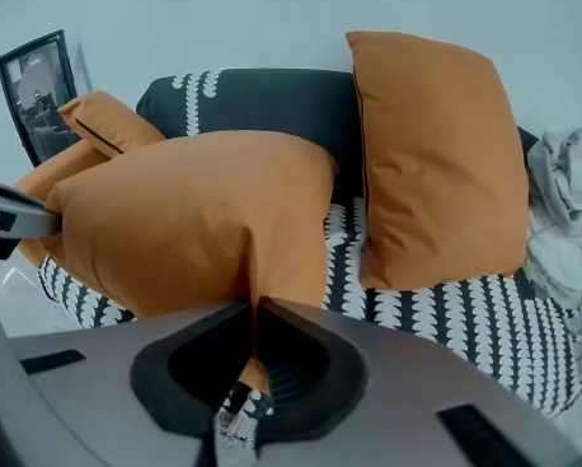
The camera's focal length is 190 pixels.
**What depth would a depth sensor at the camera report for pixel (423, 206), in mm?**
278 mm.

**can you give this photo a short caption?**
gripper lifting an orange pillow off a sofa

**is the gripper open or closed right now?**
closed, pinching some fabric

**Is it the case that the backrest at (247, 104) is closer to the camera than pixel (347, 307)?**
No.

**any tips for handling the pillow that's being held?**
keep a firm grip on the fabric and move slowly so it doesn't slip or swing.

